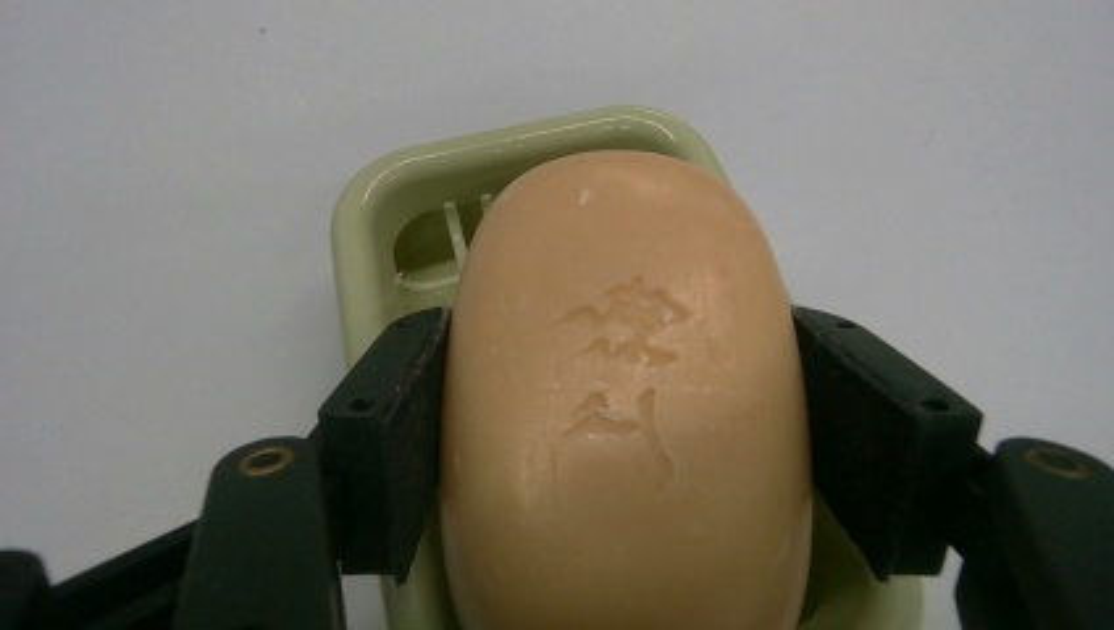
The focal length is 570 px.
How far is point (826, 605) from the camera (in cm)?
8.7
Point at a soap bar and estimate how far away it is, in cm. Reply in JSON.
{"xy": [629, 481], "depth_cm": 6.9}
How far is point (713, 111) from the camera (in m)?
0.174
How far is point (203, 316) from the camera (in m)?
0.142
